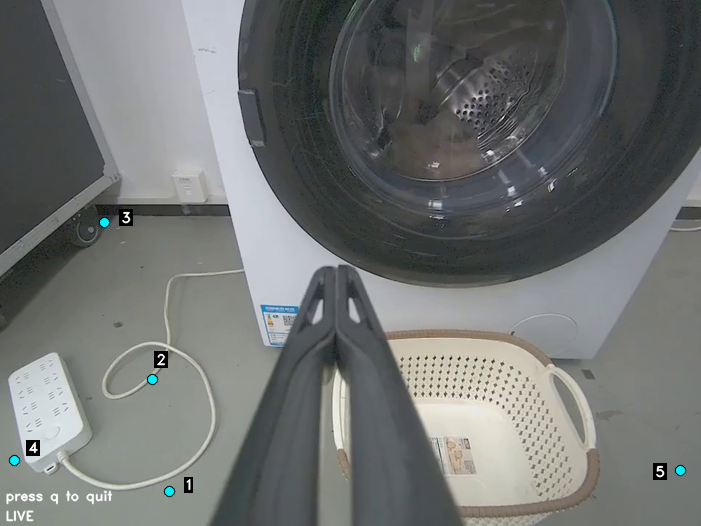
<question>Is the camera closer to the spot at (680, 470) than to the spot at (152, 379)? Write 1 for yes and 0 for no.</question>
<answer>1</answer>
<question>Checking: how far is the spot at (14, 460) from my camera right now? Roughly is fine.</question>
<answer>approx. 563 millimetres</answer>
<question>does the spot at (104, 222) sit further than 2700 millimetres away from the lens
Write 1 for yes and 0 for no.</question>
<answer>0</answer>
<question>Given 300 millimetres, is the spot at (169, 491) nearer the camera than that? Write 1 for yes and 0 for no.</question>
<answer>0</answer>
